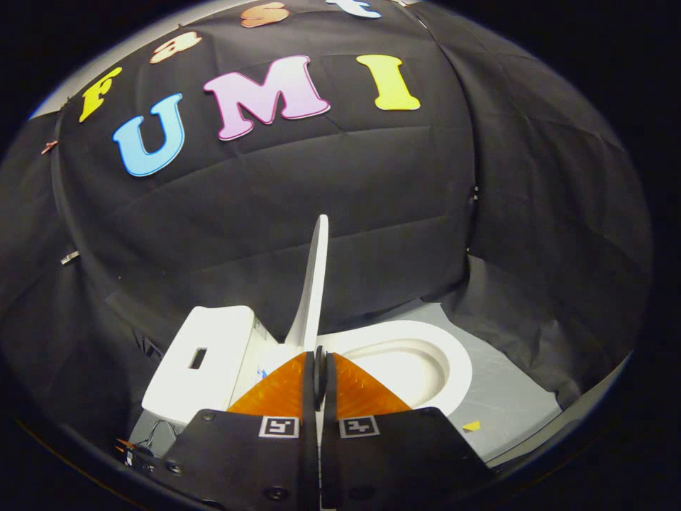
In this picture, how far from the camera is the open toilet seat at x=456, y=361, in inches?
16.7 in
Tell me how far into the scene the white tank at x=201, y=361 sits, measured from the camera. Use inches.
14.3 in
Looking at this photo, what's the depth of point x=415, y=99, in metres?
0.590 m
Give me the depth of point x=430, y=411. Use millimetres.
65 mm
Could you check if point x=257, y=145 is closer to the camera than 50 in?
yes
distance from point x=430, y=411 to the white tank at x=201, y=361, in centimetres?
46.8 cm
